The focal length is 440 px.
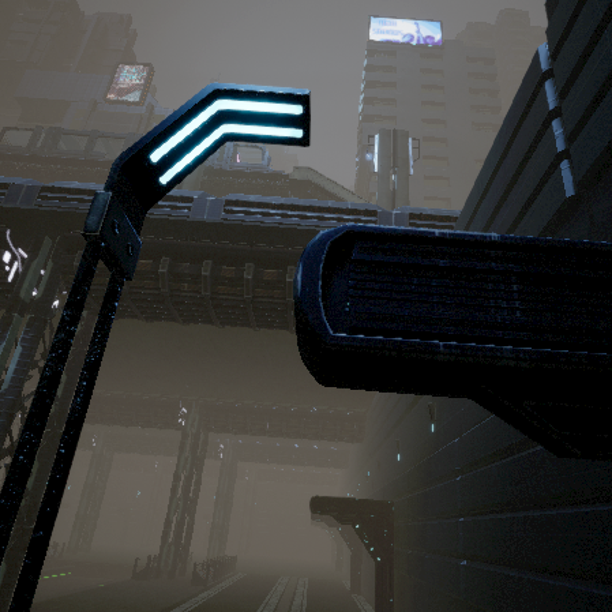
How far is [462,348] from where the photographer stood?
1.95 meters

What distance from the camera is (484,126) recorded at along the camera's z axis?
5432 centimetres

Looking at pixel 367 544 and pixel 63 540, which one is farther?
pixel 63 540

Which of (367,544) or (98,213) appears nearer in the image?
(98,213)

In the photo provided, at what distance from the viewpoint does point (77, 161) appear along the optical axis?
33512 mm

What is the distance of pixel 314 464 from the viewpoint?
45002 millimetres

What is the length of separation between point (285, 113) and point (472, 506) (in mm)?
9226

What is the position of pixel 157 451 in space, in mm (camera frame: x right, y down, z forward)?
(-15693, 15604, 45795)

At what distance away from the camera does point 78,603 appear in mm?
18183

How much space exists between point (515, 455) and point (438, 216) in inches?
355

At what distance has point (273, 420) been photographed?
31712 mm

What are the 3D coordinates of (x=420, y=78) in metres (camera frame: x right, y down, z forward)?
(14.68, -28.56, 57.73)

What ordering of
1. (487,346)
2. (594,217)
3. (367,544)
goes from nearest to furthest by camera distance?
(487,346), (594,217), (367,544)

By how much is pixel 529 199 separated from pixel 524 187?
14.3 inches

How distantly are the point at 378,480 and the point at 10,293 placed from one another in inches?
786

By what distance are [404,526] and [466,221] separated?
11260 mm

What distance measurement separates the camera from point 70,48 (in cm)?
7950

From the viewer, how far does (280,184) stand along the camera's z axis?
32.9 metres

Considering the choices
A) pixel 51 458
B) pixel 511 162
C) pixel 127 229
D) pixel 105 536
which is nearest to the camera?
pixel 127 229

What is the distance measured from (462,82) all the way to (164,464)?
2613 inches

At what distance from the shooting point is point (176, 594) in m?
21.9

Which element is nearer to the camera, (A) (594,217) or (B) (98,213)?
(B) (98,213)

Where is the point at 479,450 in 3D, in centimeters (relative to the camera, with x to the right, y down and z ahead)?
(373, 312, 895)
